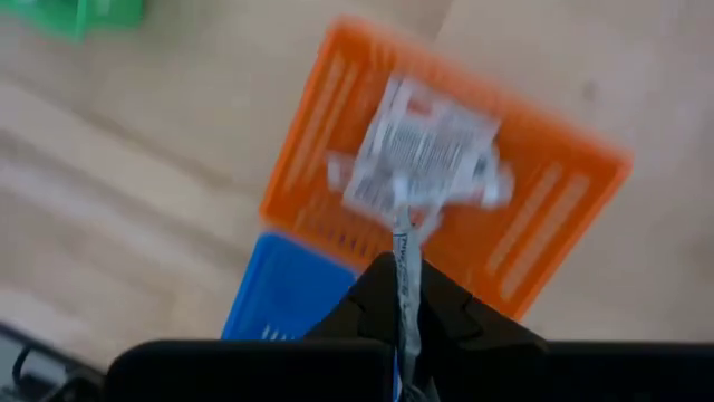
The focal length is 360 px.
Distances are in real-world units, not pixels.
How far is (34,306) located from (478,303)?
1.322 feet

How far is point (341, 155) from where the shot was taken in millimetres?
233

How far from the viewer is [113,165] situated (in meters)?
0.265

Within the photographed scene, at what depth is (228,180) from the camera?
255mm

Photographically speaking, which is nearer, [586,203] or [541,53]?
[586,203]

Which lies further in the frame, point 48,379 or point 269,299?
point 48,379

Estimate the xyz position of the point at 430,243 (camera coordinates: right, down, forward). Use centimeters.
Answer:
(4.8, 2.7, 24.5)

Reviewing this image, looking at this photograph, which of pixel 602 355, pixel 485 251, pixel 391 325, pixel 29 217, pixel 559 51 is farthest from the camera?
pixel 29 217

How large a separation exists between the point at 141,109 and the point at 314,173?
0.131 m

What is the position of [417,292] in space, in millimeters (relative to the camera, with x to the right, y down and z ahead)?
(13, 19, 78)

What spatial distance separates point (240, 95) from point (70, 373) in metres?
0.295

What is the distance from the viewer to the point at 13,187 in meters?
0.284

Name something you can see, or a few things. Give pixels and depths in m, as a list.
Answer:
- thin wrapped packet [407, 280]: 0.083 m

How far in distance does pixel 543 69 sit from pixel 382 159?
0.105 meters

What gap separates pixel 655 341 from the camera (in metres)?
0.242

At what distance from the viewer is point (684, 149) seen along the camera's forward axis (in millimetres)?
206

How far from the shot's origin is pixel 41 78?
0.253 metres

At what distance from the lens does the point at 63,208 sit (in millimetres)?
283
